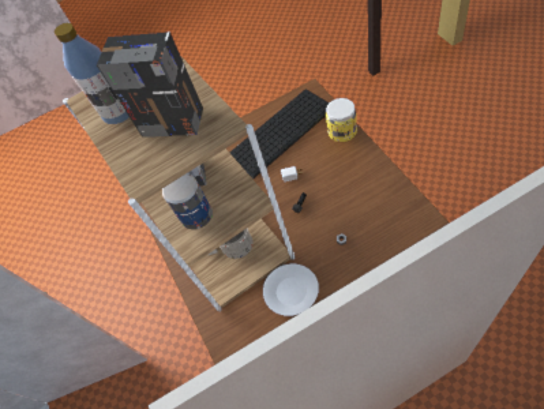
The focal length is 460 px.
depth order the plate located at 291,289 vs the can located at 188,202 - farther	the plate
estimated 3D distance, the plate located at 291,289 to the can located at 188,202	0.39 m
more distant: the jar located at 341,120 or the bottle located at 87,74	the jar
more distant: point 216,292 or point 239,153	point 239,153
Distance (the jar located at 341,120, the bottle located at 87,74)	0.74 m
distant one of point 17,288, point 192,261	point 17,288
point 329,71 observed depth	2.59 m
